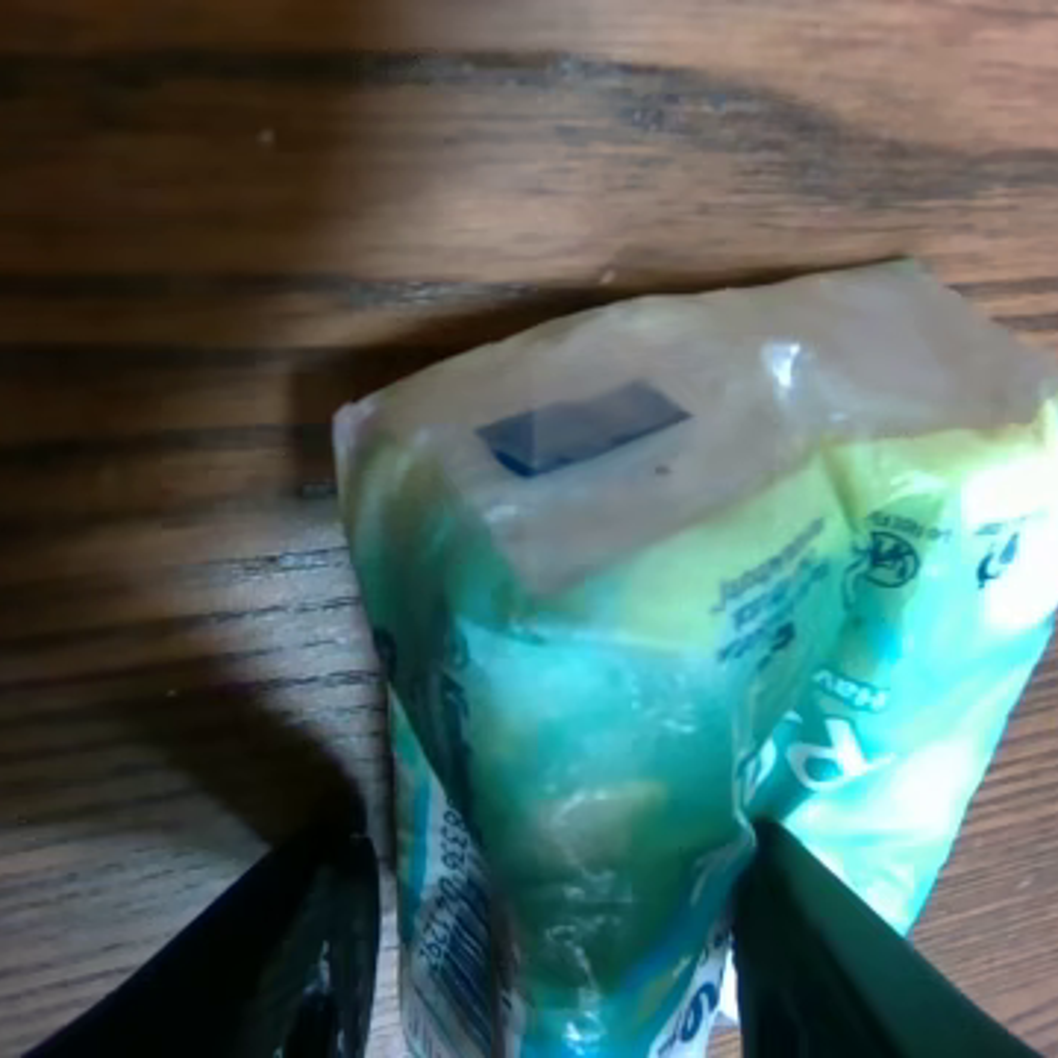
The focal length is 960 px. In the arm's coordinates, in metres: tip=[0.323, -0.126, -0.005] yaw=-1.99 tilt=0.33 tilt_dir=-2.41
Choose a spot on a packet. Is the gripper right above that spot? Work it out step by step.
Packet: pixel (730, 509)
Where the gripper would land: (510, 809)
Offset right in the image ≈ 0.008 m
Offset up in the image ≈ 0.050 m
Image right, in the arm's axes = (cos(yaw), sin(yaw)) = (cos(-1.99), sin(-1.99)) = (-0.407, -0.913)
Image up, in the arm's axes = (-sin(yaw), cos(yaw)) = (0.913, -0.407)
Move = offset right * image right + offset up * image up = 0.008 * (-0.407, -0.913) + 0.050 * (0.913, -0.407) = (0.042, -0.028) m
Goal = tip + move = (0.323, -0.126) + (0.042, -0.028) = (0.365, -0.154) m
Distance to move = sqrt(0.042^2 + (-0.028)^2) = 0.050 m
Lined up (within 0.02 m)? 0.050 >= 0.02, so no
